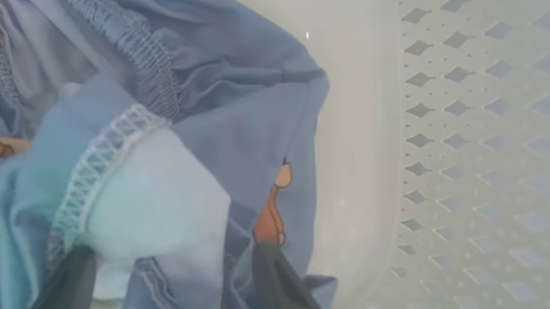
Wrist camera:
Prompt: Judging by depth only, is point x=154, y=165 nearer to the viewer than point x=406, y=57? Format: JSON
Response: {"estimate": true}

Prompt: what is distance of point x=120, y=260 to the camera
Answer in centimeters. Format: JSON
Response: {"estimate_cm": 8.8}

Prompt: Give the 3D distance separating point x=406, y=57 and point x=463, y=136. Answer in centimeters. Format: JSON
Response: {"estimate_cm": 3.8}

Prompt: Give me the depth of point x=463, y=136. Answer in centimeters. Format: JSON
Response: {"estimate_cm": 16.5}

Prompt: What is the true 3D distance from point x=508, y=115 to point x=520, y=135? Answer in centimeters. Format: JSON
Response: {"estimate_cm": 0.7}

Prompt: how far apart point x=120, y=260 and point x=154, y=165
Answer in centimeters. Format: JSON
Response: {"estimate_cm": 2.5}

